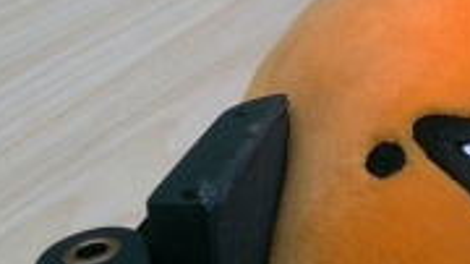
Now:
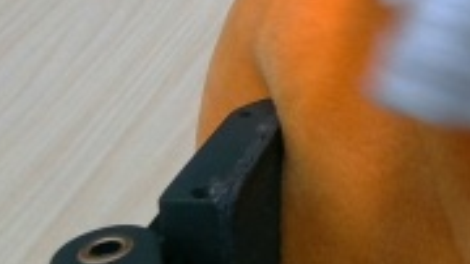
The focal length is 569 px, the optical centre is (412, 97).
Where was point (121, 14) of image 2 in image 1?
out of view
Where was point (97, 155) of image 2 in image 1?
[215, 4]
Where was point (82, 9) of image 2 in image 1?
out of view
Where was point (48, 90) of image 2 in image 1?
out of view
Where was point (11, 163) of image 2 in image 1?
out of view
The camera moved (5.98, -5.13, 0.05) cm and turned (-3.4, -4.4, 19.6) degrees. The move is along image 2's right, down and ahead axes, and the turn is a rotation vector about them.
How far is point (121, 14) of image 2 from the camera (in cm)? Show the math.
Same point in image 1: out of view, so can't triangulate
Depth ≈ 31.0 cm
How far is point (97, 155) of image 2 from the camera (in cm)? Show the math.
Same point in image 1: (215, 4)
Lens distortion: small
Without the rotation = (215, 4) rotated by (3.4, 4.4, -19.6) degrees = (236, 36)
Parallax in x = 236 − 97 = 139 px
Pixels from centre = 236 − 412 = -176 px
Depth = (focal length × move right − pixels from centre × move ahead) / parallax = (569 × 5.98 − (-176) × 0.05) / 139 = (3402.62 − (-8.8)) / 139 = 3411.42 / 139 = 24.5 cm
